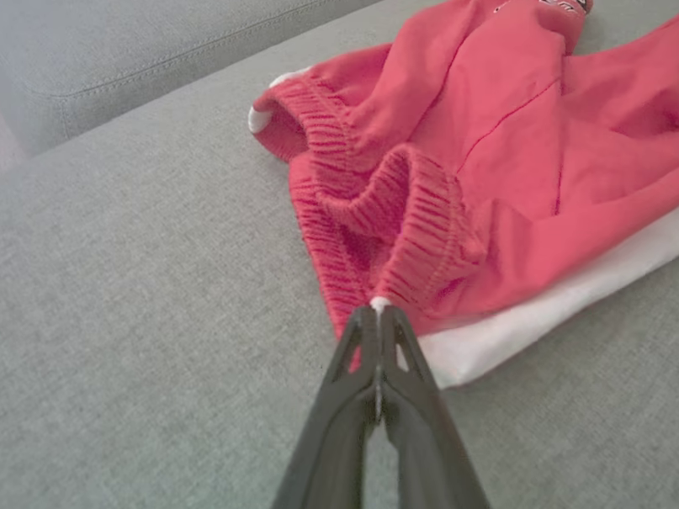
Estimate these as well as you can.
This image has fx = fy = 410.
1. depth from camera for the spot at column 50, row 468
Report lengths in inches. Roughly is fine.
5
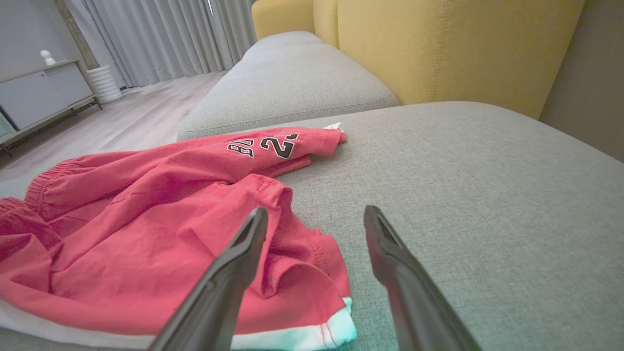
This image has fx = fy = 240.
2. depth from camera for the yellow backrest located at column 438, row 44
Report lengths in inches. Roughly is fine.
19
